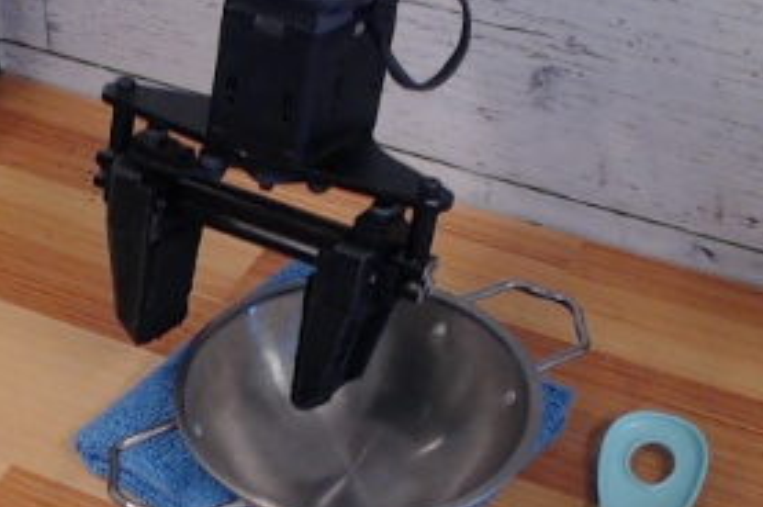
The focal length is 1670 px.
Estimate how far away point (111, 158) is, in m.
0.458
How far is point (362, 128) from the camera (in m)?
0.447
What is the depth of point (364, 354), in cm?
45.7
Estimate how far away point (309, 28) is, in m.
0.403
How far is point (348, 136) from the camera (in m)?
0.441
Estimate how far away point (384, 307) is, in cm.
44.8
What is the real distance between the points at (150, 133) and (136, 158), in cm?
1.1
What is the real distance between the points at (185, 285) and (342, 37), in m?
0.095
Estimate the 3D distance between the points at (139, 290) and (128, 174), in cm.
3.3
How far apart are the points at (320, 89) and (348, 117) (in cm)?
2.3
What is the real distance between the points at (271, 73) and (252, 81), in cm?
0.6
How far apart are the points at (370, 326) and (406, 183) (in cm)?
4.8
